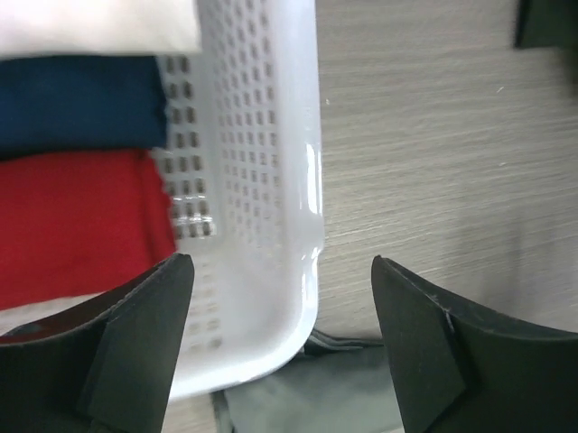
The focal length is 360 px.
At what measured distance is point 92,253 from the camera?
0.182 meters

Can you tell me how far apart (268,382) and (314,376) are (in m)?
0.037

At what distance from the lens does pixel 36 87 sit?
158mm

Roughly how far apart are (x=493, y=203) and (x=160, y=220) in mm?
284

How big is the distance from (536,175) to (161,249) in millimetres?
329

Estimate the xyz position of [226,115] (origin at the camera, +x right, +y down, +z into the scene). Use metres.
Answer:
(-0.039, -0.064, 0.217)

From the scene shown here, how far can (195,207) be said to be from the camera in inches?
9.87

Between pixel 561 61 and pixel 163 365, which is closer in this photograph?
pixel 163 365

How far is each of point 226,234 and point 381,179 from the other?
12.9 centimetres

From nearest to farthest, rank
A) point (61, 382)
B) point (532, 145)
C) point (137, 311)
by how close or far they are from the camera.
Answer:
point (61, 382), point (137, 311), point (532, 145)

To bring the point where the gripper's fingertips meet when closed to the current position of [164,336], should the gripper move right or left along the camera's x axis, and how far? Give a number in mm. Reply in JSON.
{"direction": "left", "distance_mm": 36}

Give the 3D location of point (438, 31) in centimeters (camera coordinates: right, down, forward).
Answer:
(11.1, -14.0, 26.2)

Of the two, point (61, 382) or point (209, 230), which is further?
point (209, 230)

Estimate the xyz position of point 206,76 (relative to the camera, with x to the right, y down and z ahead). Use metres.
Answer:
(-0.055, -0.093, 0.230)

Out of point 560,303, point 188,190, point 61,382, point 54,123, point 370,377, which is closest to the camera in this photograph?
point 61,382

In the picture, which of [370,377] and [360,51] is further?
[370,377]

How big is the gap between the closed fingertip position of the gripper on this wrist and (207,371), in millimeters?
68

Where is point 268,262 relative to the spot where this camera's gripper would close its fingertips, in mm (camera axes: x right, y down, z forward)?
(-8, 6, 44)

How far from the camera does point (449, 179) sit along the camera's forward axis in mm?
299

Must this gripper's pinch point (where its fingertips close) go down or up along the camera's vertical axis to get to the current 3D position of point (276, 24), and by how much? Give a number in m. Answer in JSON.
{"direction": "up", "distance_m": 0.097}

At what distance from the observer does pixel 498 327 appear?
0.071 meters

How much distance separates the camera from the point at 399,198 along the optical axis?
29.1cm

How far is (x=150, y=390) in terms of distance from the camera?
3.94 inches

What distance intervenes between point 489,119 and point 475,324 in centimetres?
27.6

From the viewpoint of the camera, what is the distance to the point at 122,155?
7.12 inches

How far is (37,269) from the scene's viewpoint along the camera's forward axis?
7.10 inches

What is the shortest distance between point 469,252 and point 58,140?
1.068 ft
